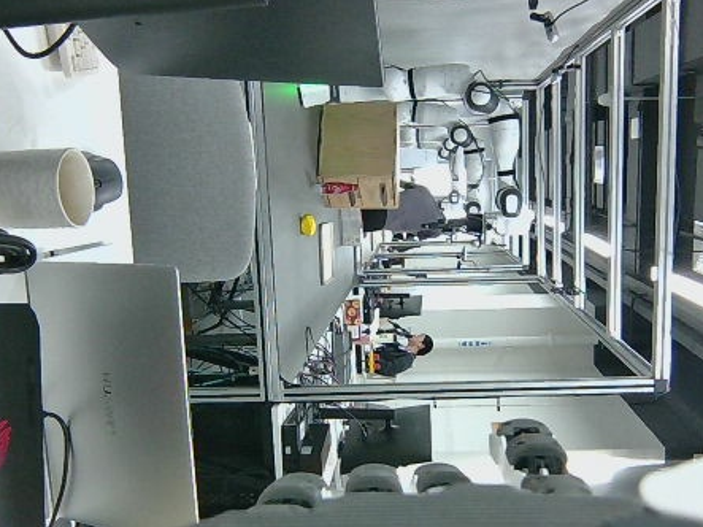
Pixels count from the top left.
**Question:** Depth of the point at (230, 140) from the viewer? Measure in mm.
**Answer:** About 1190 mm.

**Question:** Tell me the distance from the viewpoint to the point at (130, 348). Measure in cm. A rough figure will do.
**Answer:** About 85 cm.

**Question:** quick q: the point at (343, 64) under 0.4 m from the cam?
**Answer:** No.

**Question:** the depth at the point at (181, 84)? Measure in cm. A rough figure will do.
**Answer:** About 118 cm.

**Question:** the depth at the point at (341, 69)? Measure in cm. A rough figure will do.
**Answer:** About 82 cm.

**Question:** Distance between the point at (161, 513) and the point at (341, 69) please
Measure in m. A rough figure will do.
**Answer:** About 0.56 m.

